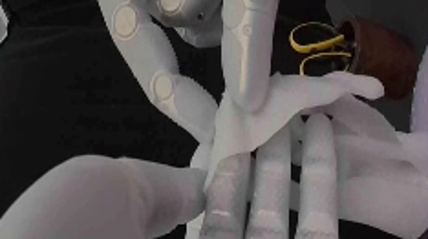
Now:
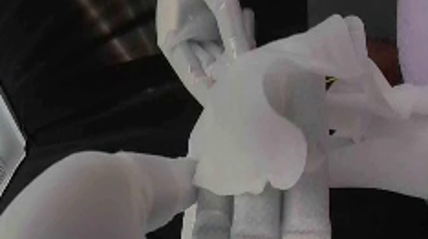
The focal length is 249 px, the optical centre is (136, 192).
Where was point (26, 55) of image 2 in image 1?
out of view
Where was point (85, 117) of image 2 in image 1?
[73, 1]
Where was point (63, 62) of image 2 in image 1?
out of view
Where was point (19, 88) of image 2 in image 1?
out of view
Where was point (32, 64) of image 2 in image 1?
out of view
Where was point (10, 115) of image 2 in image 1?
out of view
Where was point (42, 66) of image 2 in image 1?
out of view
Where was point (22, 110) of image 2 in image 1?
out of view
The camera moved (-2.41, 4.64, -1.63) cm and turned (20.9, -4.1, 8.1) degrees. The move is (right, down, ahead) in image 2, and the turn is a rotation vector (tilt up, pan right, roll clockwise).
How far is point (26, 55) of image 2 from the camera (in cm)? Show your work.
In image 1: out of view, so can't triangulate
Depth by eye ≈ 120.0 cm
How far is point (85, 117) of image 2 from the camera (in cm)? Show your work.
In image 1: (73, 1)
Lens distortion: too large to triangulate
Depth by eye ≈ 132.3 cm
